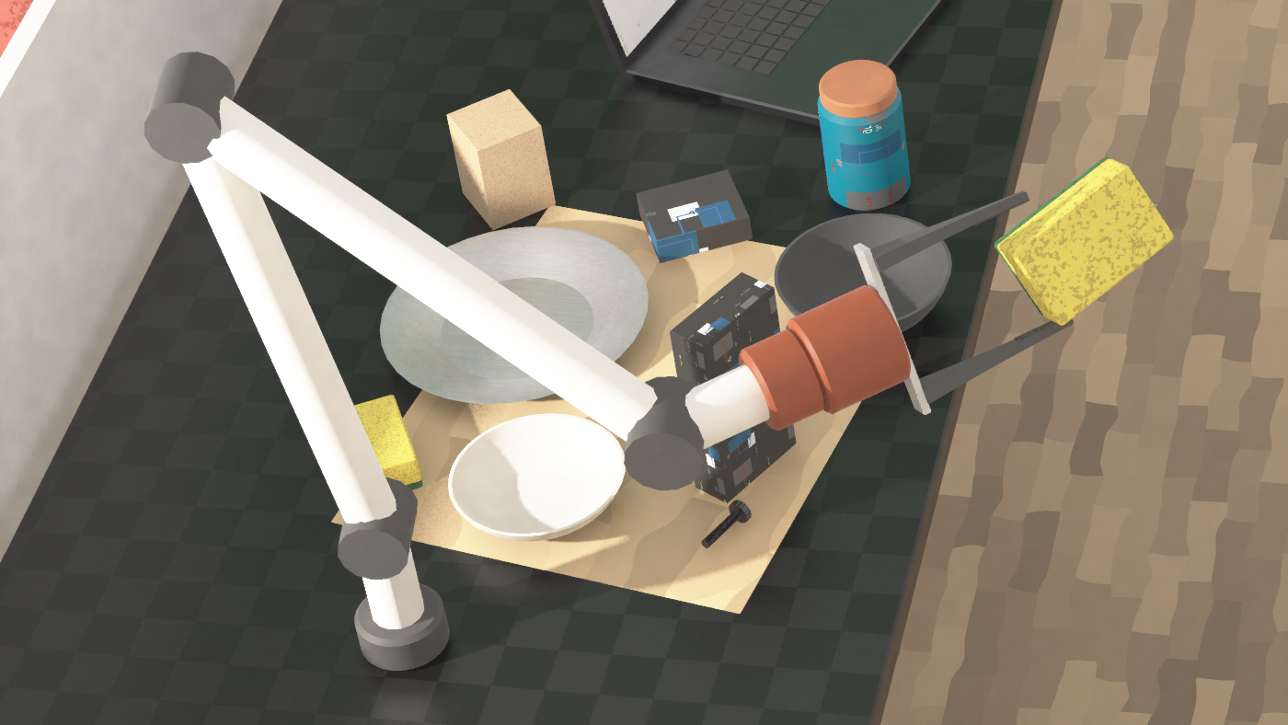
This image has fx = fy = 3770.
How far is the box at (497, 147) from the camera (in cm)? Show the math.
True span ≈ 11.1 cm
Opposite edges: (478, 101), (525, 216)
Apparent span = √((525 - 478)² + (216 - 101)²) = 124 px
Distance = focal length × true span / apparent span = 3770 × 11.1 / 124 = 337.5 cm
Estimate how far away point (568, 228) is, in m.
3.359
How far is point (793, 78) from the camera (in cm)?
346.3
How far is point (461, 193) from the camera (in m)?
3.418
